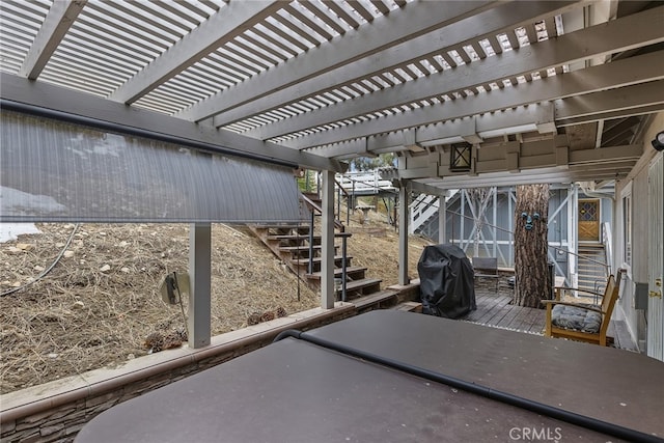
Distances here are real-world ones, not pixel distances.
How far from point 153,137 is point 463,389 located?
8.92ft

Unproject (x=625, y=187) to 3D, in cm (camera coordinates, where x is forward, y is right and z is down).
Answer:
(533, 465, -54)

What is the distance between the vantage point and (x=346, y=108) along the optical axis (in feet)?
9.82

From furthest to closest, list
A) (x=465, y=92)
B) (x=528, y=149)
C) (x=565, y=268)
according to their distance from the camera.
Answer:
1. (x=565, y=268)
2. (x=528, y=149)
3. (x=465, y=92)

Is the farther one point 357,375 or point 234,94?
point 234,94

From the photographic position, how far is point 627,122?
4.02m

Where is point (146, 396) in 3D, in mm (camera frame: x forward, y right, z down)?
(1241, -684, 647)

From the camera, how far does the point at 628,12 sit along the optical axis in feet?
5.81

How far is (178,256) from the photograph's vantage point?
4504 millimetres

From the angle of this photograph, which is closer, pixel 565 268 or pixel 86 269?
pixel 86 269

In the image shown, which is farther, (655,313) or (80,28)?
(655,313)

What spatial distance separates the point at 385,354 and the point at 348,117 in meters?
2.10

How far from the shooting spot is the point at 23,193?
201cm

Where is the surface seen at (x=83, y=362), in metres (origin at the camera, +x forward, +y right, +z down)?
(2.67, -1.97, 1.12)

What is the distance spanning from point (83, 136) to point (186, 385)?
1970 mm

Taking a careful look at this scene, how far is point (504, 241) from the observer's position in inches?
432

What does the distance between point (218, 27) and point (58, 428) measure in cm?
272

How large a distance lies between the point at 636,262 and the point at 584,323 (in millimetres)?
1249

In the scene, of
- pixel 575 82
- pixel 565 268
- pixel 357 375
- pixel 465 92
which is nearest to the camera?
pixel 357 375

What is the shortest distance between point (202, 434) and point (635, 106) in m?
3.43

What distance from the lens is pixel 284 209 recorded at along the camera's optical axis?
3553 millimetres

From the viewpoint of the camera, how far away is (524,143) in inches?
190

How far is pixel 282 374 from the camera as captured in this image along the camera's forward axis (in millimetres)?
1395
